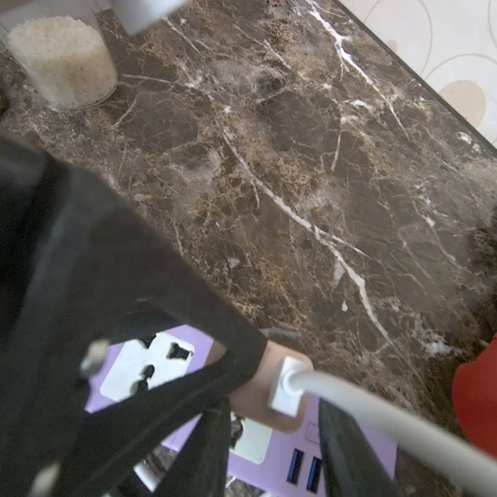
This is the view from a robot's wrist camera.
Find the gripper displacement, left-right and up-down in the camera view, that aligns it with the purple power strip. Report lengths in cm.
left: 0.5, down: 5.7
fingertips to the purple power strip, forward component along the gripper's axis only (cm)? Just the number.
0.8
